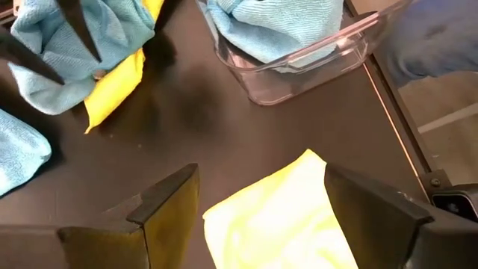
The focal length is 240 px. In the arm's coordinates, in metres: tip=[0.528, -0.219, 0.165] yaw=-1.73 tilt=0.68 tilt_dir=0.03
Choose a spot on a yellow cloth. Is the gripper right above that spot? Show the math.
Yellow cloth: pixel (276, 223)
Where the gripper would land: (272, 199)
Error right in the image: about 0.003 m
Error up in the image: about -0.022 m
Image right, in the arm's axes = (cos(yaw), sin(yaw)) = (cos(-1.73), sin(-1.73)) = (-0.159, -0.987)
Image up, in the arm's axes = (-sin(yaw), cos(yaw)) = (0.987, -0.159)
Move = error right * image right + error up * image up = 0.003 * (-0.159, -0.987) + (-0.022) * (0.987, -0.159) = (-0.022, 0.001) m
Goal = tip + move = (0.528, -0.219) + (-0.022, 0.001) = (0.506, -0.218) m
Length of the move = sqrt((-0.022)^2 + 0.001^2) = 0.022 m
Lined up (within 0.02 m)? 0.022 >= 0.02, so no
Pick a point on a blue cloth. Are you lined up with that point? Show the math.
Blue cloth: pixel (45, 45)
Where the gripper would land: (272, 199)
Error right in the image: about -0.213 m
Error up in the image: about 0.144 m
Image right, in the arm's axes = (cos(yaw), sin(yaw)) = (cos(-1.73), sin(-1.73)) = (-0.159, -0.987)
Image up, in the arm's axes = (-sin(yaw), cos(yaw)) = (0.987, -0.159)
Move = error right * image right + error up * image up = -0.213 * (-0.159, -0.987) + 0.144 * (0.987, -0.159) = (0.176, 0.187) m
Goal = tip + move = (0.528, -0.219) + (0.176, 0.187) = (0.704, -0.032) m
Length of the move = sqrt(0.176^2 + 0.187^2) = 0.257 m
Lined up (within 0.02 m)? 0.257 >= 0.02, so no
